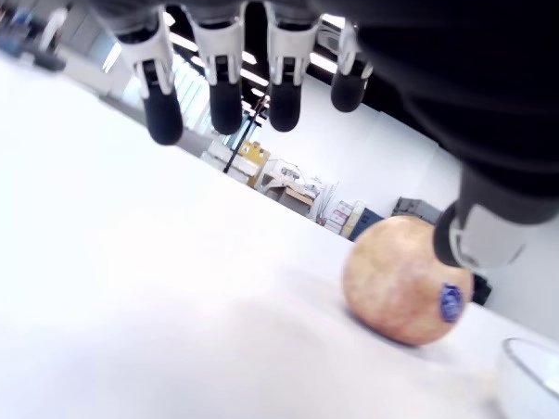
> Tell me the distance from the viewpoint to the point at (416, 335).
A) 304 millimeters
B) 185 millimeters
B
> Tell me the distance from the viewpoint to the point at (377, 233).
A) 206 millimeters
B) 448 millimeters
A
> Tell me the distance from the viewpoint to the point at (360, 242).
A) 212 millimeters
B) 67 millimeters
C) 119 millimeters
A
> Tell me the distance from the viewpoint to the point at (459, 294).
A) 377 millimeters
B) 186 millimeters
B
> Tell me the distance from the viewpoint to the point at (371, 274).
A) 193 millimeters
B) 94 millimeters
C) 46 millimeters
A
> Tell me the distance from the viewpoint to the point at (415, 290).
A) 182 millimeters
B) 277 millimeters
A
